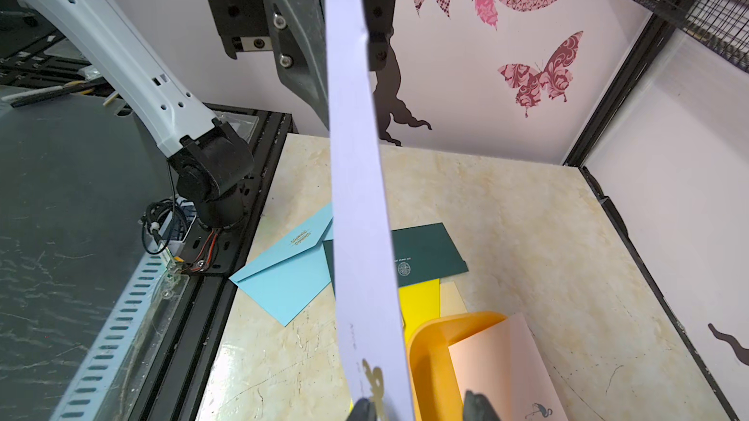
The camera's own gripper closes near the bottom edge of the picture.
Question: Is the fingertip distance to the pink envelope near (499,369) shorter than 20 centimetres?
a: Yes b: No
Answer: b

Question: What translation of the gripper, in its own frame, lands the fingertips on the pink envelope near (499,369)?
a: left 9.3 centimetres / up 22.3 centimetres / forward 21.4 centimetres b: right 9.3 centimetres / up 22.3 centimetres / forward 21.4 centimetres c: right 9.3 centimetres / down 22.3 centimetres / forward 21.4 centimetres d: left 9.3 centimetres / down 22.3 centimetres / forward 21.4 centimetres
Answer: c

